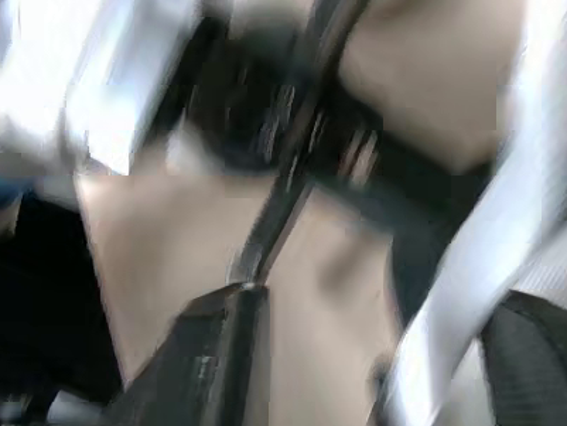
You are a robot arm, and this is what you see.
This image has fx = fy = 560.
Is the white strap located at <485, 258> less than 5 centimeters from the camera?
Nope.
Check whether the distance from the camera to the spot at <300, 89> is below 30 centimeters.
Yep.
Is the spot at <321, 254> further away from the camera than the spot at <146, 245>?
Nope.
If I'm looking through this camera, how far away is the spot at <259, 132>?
It's roughly 14.2 centimeters from the lens.
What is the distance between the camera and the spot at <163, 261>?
The camera is 31.5 centimeters from the spot at <163, 261>.
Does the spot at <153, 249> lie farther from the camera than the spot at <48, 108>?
Yep.
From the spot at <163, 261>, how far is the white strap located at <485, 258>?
It comes to 24.5 centimeters.
